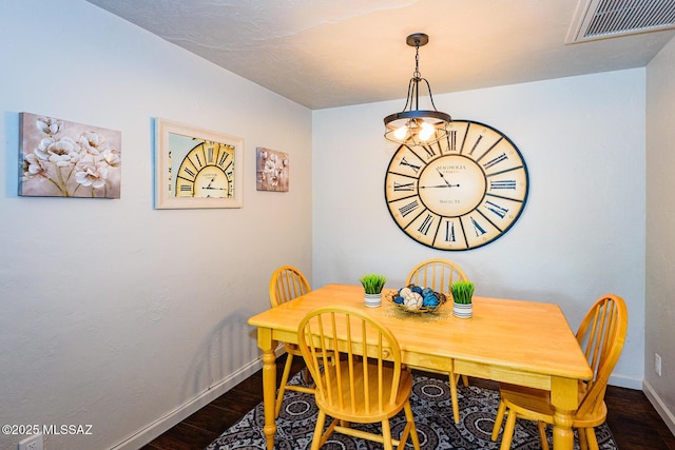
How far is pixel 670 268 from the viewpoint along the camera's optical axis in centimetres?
211

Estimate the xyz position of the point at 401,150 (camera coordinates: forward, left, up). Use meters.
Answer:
(3.17, -0.56, 0.66)

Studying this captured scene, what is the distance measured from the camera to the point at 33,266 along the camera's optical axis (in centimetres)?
151

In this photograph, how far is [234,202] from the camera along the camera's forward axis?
8.41 ft

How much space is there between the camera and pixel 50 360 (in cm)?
156

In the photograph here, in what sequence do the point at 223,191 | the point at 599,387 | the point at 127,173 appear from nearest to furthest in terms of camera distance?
the point at 599,387, the point at 127,173, the point at 223,191

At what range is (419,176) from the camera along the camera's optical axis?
3.10m

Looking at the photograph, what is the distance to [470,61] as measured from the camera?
2.34 meters

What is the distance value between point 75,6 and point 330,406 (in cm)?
212

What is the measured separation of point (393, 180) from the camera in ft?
10.5

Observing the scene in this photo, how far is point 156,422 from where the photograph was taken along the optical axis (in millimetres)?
2047

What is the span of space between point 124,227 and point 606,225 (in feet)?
10.1

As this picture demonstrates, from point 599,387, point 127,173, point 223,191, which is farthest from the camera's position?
point 223,191

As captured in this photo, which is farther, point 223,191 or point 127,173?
point 223,191

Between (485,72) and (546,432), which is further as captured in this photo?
(485,72)

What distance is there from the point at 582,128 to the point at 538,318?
1.58 m

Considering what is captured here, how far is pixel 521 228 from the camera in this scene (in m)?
2.80

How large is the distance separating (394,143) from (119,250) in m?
2.26

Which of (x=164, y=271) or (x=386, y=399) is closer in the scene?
(x=386, y=399)

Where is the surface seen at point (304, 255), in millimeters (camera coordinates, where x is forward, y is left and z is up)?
(3432, 315, -290)

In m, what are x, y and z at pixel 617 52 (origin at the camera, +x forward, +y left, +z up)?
(2.21, -1.71, 1.05)

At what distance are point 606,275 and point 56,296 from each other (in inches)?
130

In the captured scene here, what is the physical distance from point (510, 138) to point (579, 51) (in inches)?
29.1
